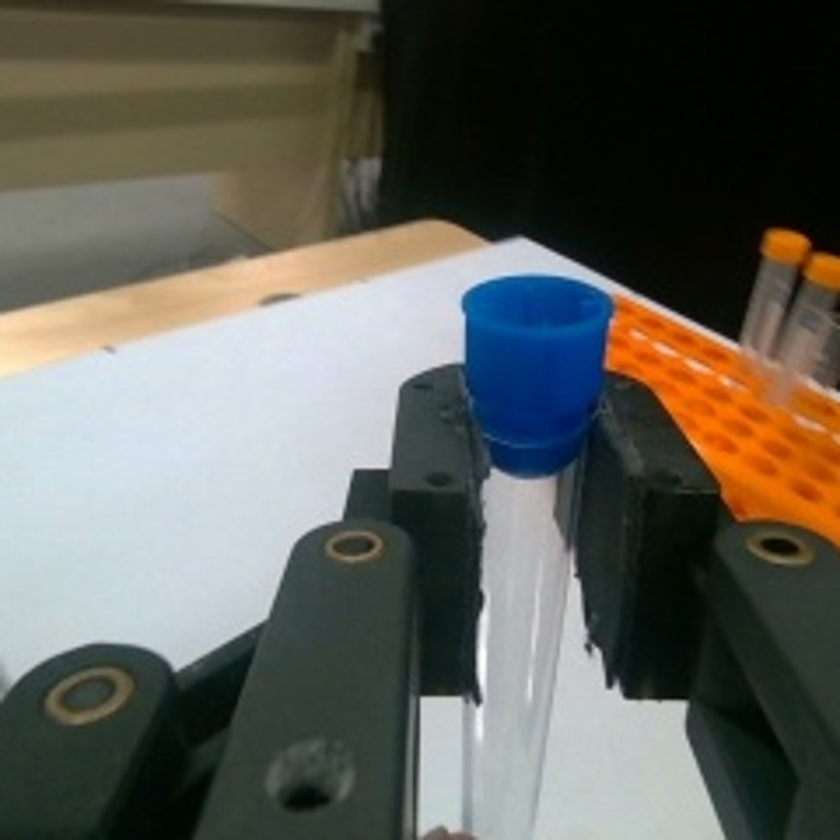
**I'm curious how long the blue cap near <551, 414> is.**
~2.7 cm

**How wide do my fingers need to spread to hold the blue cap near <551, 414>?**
~1.7 cm

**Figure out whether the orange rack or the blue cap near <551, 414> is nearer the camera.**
The blue cap

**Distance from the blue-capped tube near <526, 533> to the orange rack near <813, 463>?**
~32.8 cm

